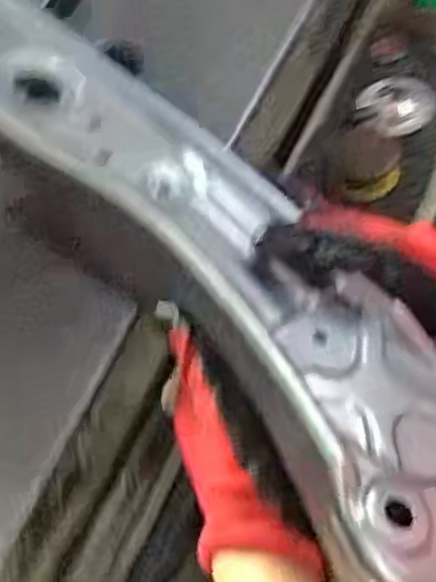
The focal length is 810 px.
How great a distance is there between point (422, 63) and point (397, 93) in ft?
0.158

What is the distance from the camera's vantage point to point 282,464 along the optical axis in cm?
38.0

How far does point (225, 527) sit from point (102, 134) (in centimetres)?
19.4

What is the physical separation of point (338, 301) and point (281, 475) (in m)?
0.084

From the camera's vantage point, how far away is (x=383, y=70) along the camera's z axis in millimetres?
777

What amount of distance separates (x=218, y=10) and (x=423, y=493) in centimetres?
74.6

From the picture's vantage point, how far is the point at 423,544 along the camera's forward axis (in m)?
0.308

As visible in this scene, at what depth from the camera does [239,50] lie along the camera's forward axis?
1001mm

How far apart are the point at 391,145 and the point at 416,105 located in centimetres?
5.0

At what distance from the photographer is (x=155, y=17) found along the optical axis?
864 mm

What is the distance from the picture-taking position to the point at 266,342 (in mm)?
348

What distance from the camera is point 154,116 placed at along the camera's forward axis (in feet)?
1.303

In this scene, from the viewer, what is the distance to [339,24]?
80.1 centimetres

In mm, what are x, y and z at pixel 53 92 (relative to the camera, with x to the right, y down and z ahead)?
(-82, -99, 401)

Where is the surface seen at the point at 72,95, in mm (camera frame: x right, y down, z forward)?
(-73, -98, 402)

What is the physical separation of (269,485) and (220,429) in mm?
34

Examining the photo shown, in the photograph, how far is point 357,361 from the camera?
1.175 feet

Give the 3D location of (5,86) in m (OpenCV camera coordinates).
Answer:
(-0.104, -0.100, 0.394)
